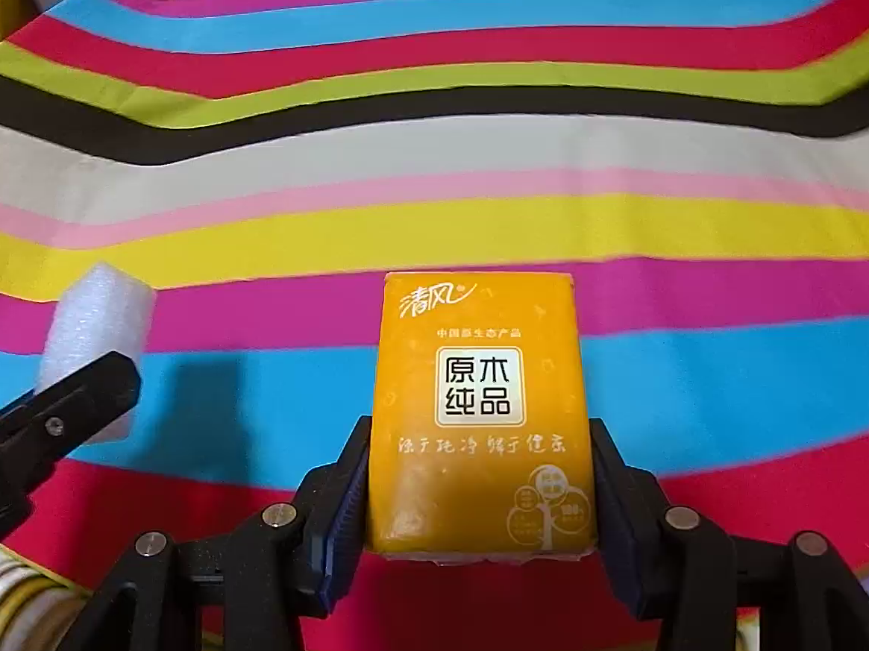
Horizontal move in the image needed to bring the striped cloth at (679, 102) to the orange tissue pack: left.
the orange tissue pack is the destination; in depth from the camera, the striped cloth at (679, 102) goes closer
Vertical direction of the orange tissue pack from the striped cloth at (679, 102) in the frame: down
